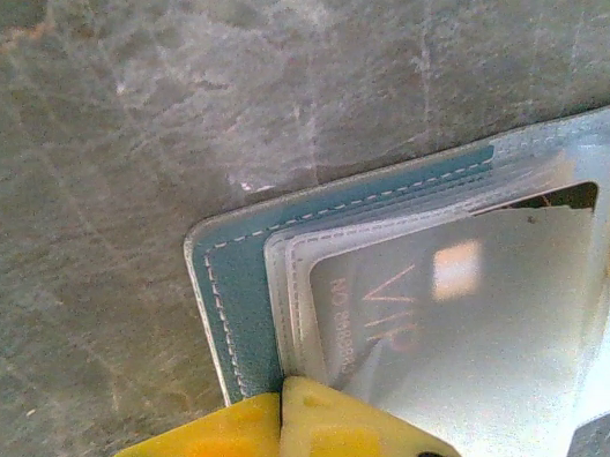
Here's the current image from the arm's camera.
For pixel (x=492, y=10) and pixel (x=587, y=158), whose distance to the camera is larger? Pixel (x=587, y=158) lies farther out.
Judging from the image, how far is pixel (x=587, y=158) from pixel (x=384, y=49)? About 58 mm, straight-line.
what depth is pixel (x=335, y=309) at I'd estimate 89 mm.
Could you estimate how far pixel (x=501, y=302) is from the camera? That's 110 mm.
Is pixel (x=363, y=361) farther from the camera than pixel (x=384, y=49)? Yes.
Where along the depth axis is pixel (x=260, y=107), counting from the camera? Depth: 66 mm.
